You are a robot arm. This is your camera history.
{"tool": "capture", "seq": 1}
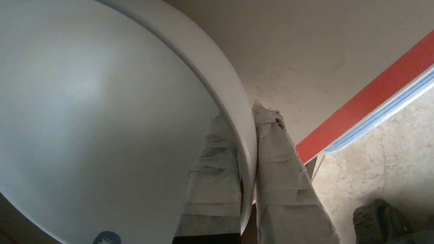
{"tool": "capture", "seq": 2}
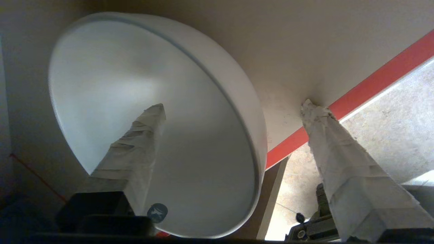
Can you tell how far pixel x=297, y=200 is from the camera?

79.5cm

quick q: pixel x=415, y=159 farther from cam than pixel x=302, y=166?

no

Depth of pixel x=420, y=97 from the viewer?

50.5cm

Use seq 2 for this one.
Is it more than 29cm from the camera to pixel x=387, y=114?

yes

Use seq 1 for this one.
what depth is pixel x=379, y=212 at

66.4cm

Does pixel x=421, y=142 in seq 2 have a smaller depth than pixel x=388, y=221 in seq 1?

yes

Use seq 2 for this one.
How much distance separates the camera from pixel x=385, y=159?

59.8cm

